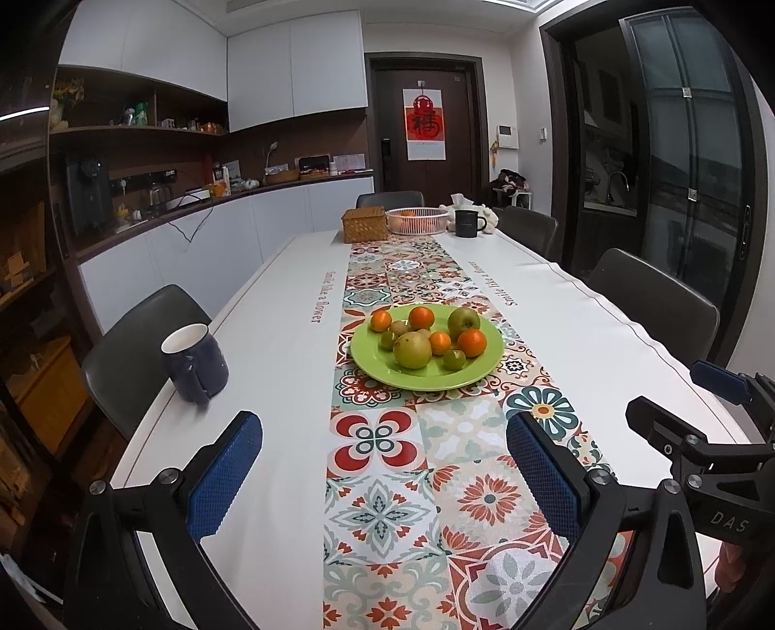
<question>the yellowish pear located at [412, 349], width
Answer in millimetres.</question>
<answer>49 millimetres</answer>
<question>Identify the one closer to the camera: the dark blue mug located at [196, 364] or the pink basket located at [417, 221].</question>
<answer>The dark blue mug</answer>
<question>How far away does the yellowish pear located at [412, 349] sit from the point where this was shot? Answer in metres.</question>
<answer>0.37 metres</answer>
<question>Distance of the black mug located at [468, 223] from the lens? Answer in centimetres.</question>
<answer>101 centimetres</answer>
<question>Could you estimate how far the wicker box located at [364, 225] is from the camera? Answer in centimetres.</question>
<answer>102 centimetres</answer>
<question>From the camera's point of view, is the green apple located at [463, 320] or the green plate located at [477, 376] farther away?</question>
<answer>The green apple</answer>
